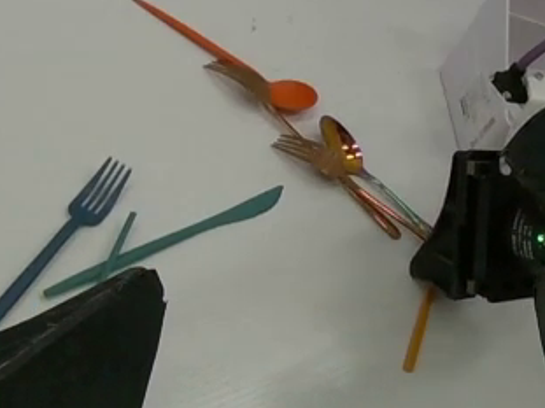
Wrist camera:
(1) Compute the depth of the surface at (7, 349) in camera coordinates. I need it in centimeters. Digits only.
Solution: 10.2
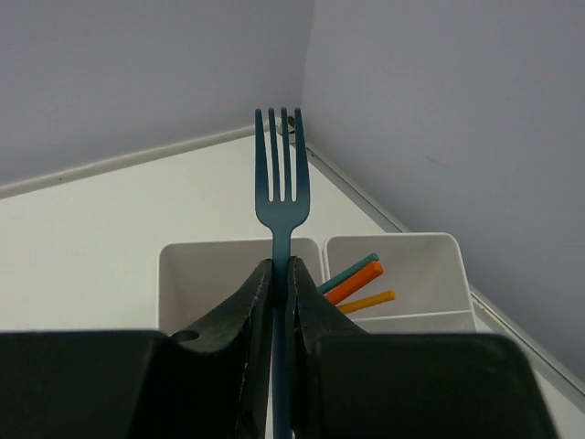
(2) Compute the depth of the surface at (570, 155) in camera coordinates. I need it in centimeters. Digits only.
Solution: 30.3
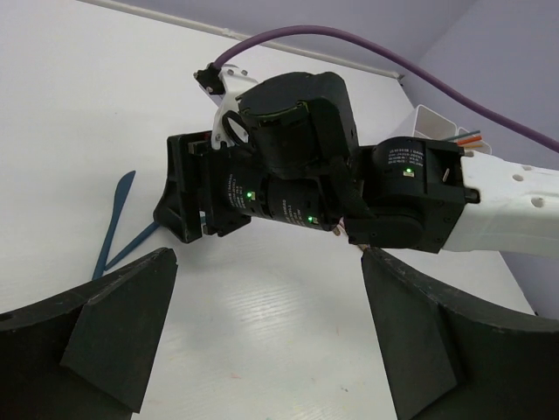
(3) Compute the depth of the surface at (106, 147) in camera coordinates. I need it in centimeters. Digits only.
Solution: 41.4
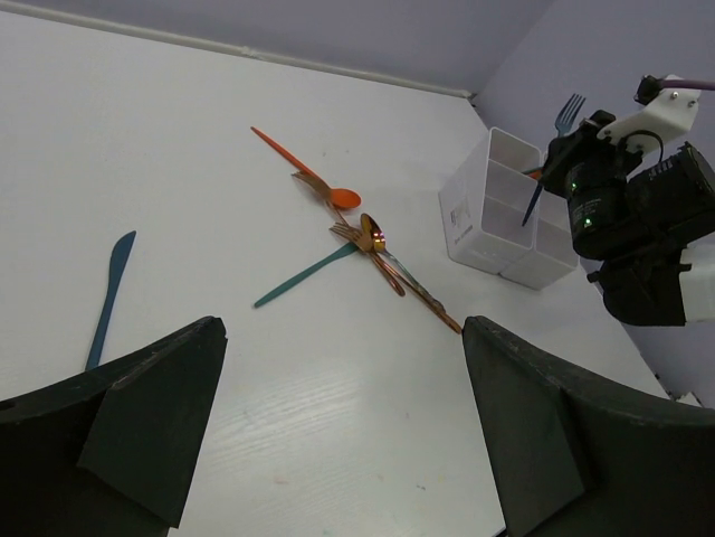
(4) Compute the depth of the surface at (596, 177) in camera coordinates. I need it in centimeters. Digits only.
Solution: 43.5
